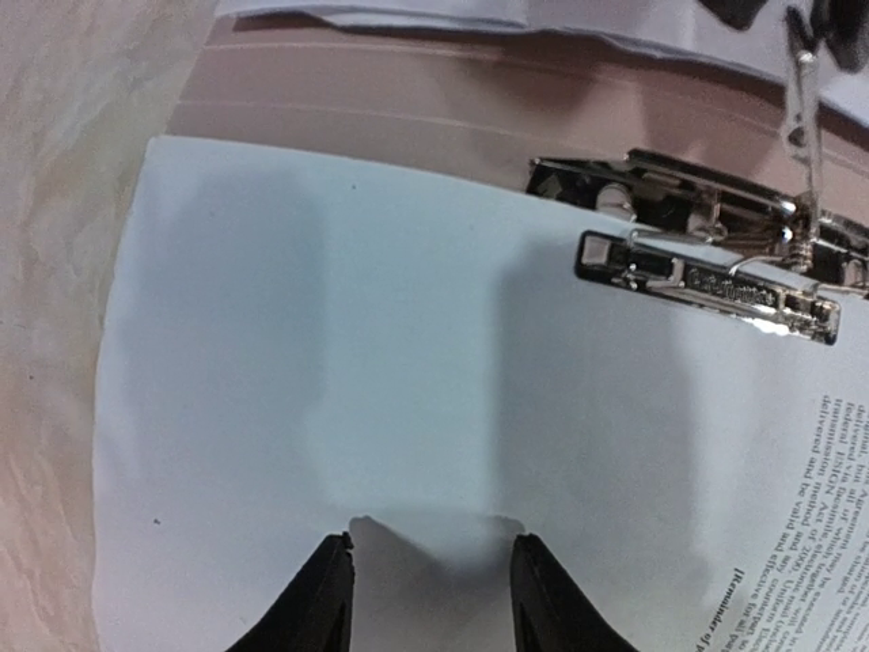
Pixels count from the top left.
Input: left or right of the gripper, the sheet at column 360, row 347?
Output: Left, judging by the image.
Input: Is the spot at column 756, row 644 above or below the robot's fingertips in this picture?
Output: The spot at column 756, row 644 appears below the robot's fingertips in the picture.
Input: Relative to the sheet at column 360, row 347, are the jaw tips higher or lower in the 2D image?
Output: In the 2D image, the jaw tips appear lower than the sheet at column 360, row 347.
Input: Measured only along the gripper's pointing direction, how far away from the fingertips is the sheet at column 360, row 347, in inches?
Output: Approximately 1.1 inches.
